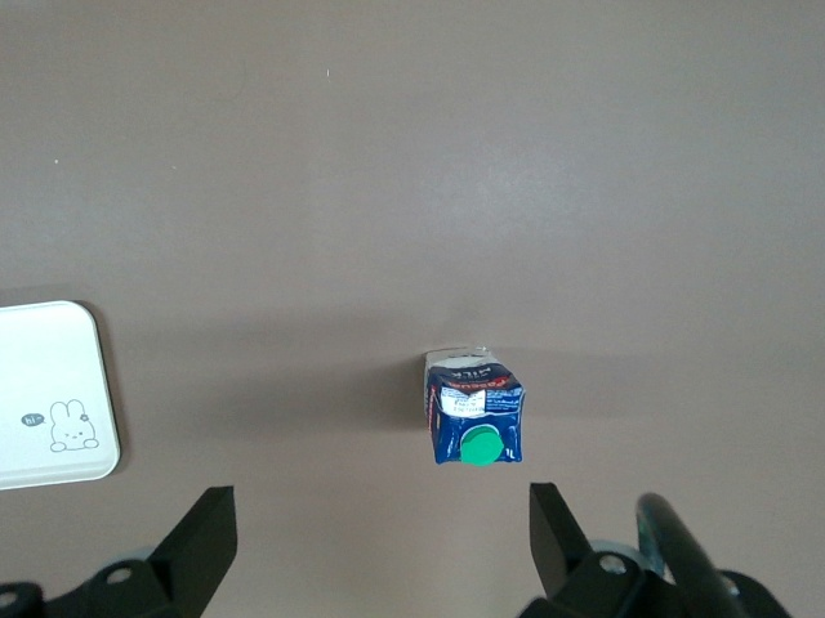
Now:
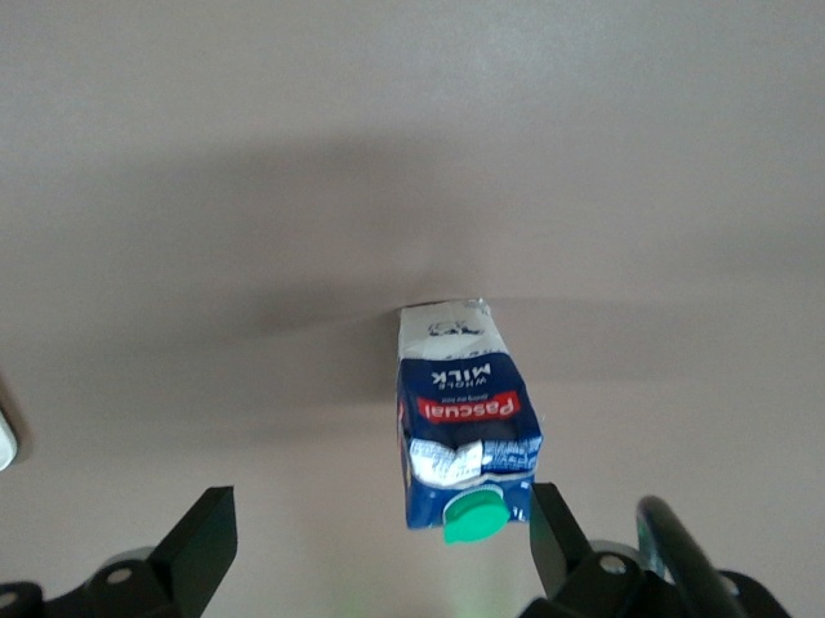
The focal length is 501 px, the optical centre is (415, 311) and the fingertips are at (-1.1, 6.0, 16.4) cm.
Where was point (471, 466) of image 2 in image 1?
[478, 405]
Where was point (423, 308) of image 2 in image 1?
[444, 351]
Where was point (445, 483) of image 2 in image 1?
[462, 415]
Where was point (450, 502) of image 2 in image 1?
[465, 433]
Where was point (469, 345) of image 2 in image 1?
[476, 361]
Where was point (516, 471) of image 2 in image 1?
[506, 410]
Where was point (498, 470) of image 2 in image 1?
[495, 410]
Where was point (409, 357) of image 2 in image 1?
[435, 366]
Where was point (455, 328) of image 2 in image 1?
[467, 354]
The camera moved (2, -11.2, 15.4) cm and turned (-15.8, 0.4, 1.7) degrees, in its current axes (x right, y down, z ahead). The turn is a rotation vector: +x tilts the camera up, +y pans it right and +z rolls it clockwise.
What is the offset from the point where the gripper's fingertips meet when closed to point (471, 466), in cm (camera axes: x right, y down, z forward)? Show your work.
Match in image 1: (478, 405)
Lens distortion: small
Corrected for the turn = (478, 405) rotated by (15.8, -0.4, -1.7) degrees = (474, 264)
Shift in y = 264 - 466 = -202 px
Pixels from centre = 264 - 311 = -47 px
Depth = (focal length * move down - pixels from centre * move ahead) / shift = (501 * (-11.2) - (-47) * 15.4) / (-202) = (-5611.2 - (-723.8)) / (-202) = -4887.4 / (-202) = 24.2 cm
Right of the camera = (x - centre x) * depth / focal length = (471 - 415) * 24.2 / 501 = 2.7 cm
Down from the camera = (y - centre y) * depth / focal length = (466 - 311) * 24.2 / 501 = 7.5 cm
From the fingertips = (right, down, depth) - fingertips = (2.7, 7.5, 24.2) - (-1.1, 6.0, 16.4) = (3.8, 1.5, 7.8) cm
Between the fingers? no
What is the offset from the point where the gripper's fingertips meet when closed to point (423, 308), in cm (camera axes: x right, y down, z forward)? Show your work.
Match in image 1: (444, 351)
Lens distortion: small
Corrected for the turn = (444, 351) rotated by (15.8, -0.4, -1.7) degrees = (440, 211)
Shift in y = 211 - 308 = -97 px
Pixels from centre = 211 - 311 = -100 px
Depth = (focal length * move down - pixels from centre * move ahead) / shift = (501 * (-11.2) - (-100) * 15.4) / (-97) = (-5611.2 - (-1540)) / (-97) = -4071.2 / (-97) = 42.0 cm
Right of the camera = (x - centre x) * depth / focal length = (423 - 415) * 42.0 / 501 = 0.7 cm
Down from the camera = (y - centre y) * depth / focal length = (308 - 311) * 42.0 / 501 = -0.3 cm
From the fingertips = (right, down, depth) - fingertips = (0.7, -0.3, 42.0) - (-1.1, 6.0, 16.4) = (1.8, -6.3, 25.6) cm
Between the fingers? no
